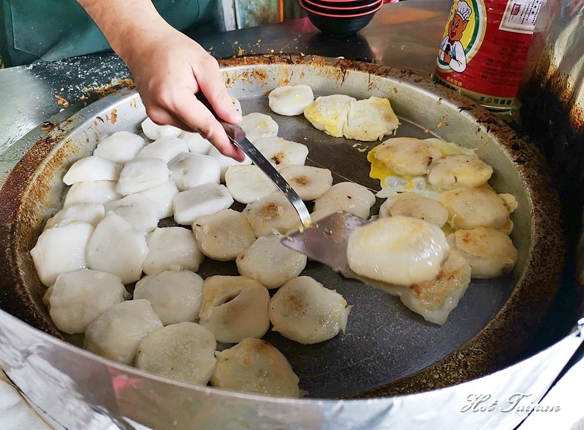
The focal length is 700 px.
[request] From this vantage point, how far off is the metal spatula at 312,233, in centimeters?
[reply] 68.3 cm.
